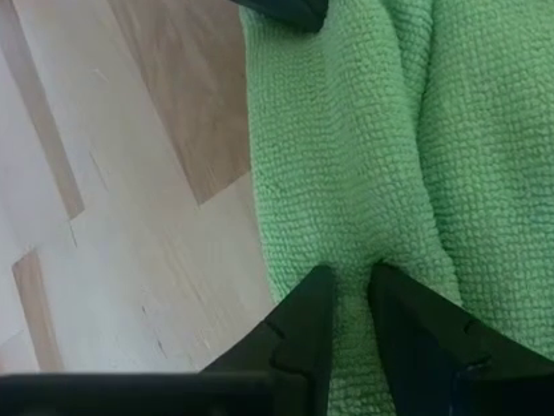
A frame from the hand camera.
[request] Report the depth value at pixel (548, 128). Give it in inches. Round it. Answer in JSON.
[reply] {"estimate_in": 4}
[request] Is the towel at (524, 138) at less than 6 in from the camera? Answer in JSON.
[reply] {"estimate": true}
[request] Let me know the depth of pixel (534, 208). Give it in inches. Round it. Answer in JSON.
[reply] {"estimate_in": 4}
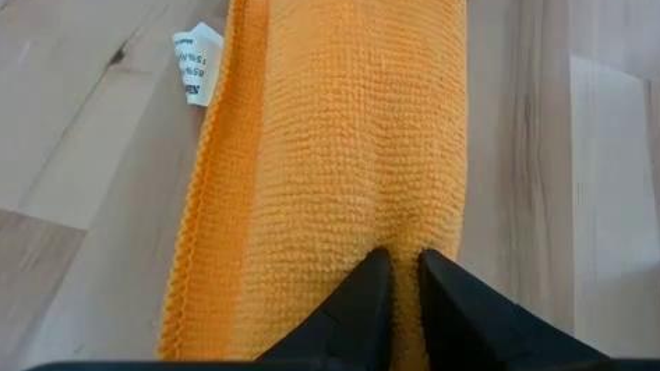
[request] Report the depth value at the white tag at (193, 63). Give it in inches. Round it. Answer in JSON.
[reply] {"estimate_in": 5}
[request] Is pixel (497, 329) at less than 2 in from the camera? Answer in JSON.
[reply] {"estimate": false}
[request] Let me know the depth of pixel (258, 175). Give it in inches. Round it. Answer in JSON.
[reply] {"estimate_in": 4}
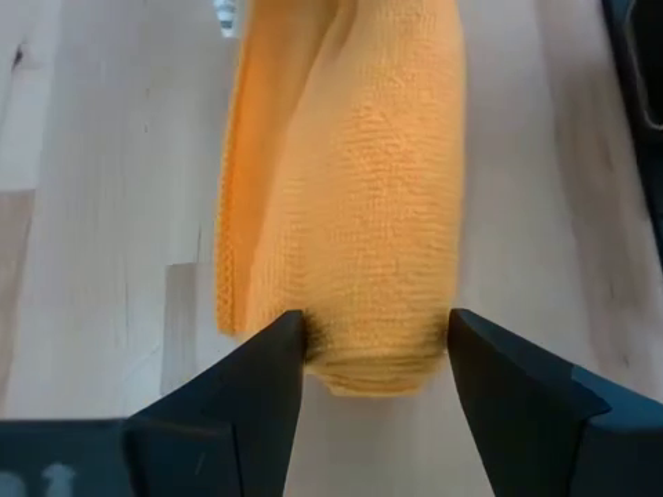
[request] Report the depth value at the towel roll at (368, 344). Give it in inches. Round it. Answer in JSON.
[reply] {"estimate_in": 4}
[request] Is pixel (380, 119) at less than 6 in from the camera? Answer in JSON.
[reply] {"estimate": true}
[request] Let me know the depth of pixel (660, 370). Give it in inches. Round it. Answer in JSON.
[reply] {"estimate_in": 5}
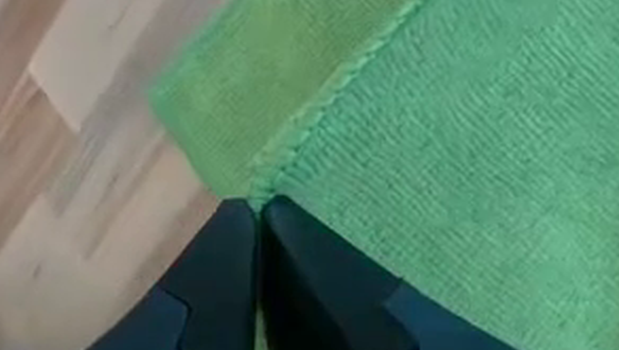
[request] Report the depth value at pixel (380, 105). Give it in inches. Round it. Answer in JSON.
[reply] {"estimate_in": 7}
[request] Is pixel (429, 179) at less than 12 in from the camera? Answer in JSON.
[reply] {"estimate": true}
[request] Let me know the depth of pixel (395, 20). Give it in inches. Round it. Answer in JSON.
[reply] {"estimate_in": 7}
